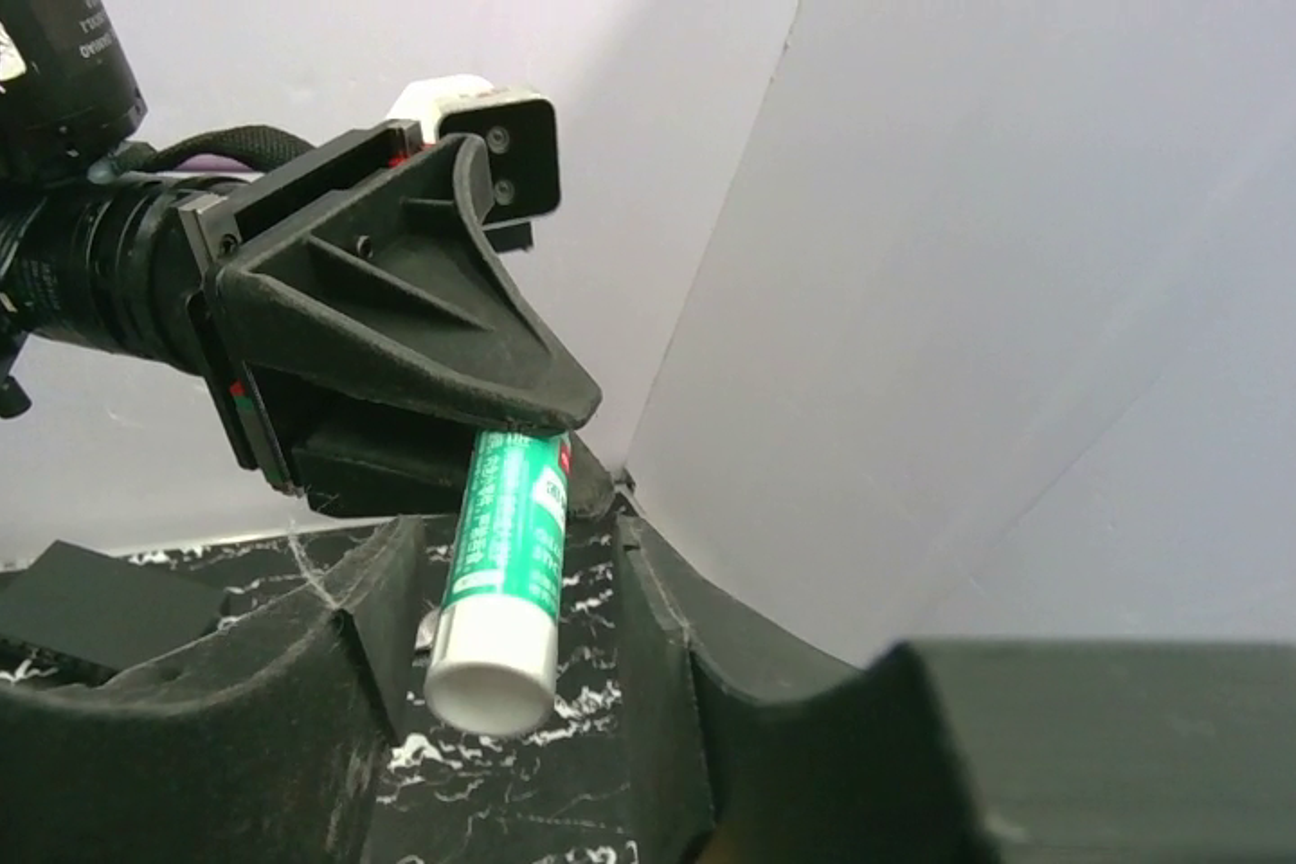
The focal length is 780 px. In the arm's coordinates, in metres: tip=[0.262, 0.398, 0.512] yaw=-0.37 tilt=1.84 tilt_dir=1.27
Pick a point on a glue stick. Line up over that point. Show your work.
Glue stick: pixel (503, 560)
Spot straight below the gripper: (514, 532)
Error right in the image ≈ -0.003 m
Error up in the image ≈ -0.020 m
Image right, in the arm's axes = (cos(yaw), sin(yaw)) = (cos(-0.37), sin(-0.37)) = (0.932, -0.362)
Image up, in the arm's axes = (-sin(yaw), cos(yaw)) = (0.362, 0.932)
Move = error right × image right + error up × image up = -0.003 × (0.932, -0.362) + (-0.020) × (0.362, 0.932) = (-0.010, -0.018) m
Target = tip + move = (0.262, 0.398) + (-0.010, -0.018) = (0.252, 0.380) m
Distance to move = √((-0.010)² + (-0.018)²) = 0.021 m
Already lined up (within 0.02 m)? 0.021 ≥ 0.02, so no
